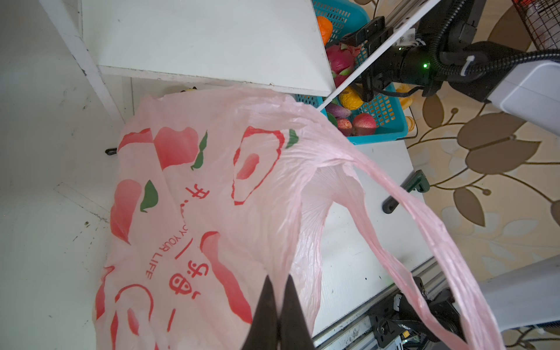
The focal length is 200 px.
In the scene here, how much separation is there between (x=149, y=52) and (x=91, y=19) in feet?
0.156

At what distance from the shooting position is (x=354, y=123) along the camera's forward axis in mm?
496

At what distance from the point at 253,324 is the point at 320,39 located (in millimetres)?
358

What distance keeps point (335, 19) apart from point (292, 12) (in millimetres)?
313

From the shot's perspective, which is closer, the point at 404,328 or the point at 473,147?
the point at 404,328

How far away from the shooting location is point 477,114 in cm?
54.0

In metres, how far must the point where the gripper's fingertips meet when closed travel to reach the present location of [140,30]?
0.246

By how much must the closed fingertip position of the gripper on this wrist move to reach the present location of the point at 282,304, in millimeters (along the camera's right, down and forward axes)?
(2, -6, -21)

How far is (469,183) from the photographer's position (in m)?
0.570

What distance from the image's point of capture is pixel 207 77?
0.690 ft

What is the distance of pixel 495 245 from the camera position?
536 millimetres

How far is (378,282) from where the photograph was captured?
0.452 metres

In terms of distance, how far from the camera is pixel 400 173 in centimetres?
59.4

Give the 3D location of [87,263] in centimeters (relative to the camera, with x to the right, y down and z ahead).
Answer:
(-24.9, 10.7, 25.3)

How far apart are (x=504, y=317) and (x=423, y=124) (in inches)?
21.35

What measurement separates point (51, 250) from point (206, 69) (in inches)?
11.14

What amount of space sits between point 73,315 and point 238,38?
375 mm

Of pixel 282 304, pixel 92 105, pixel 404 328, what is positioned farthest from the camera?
pixel 404 328

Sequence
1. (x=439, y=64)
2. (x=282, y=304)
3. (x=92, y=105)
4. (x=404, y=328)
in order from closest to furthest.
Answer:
(x=282, y=304)
(x=439, y=64)
(x=92, y=105)
(x=404, y=328)

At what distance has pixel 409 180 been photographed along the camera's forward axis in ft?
1.942

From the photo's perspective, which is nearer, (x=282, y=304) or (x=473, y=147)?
(x=282, y=304)

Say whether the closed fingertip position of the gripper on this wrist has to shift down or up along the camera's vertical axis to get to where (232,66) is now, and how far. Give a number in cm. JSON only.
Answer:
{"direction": "up", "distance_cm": 16.9}

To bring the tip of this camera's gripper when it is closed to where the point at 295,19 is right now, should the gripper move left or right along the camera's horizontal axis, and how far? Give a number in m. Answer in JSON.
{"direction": "right", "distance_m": 0.025}

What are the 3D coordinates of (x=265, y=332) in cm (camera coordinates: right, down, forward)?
(-0.4, 4.6, 6.1)

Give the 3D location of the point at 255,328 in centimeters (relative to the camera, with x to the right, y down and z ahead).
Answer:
(-0.8, 4.6, 6.3)

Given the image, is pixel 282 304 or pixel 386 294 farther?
pixel 386 294

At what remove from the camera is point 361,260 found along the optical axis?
445 mm
